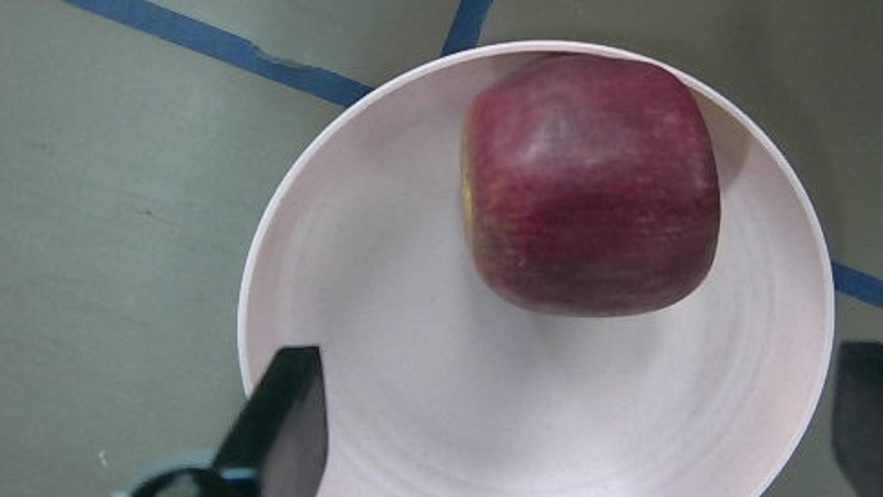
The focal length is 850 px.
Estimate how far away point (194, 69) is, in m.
0.280
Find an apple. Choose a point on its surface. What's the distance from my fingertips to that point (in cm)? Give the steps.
Where the fingertips would meet: pixel (576, 369), depth ≈ 15.9 cm
Apple: pixel (591, 187), depth ≈ 21.5 cm
Forward = object depth - fingertip depth = 21.5 - 15.9 = 5.6 cm
Right of the fingertips ≈ 0.8 cm
Down from the fingertips ≈ -3.3 cm
Straight-line distance = sqrt(forward^2 + right^2 + down^2) = sqrt(5.6^2 + 0.8^2 + (-3.3)^2) = 6.5 cm
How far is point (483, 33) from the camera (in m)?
0.282
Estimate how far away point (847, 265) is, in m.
0.308
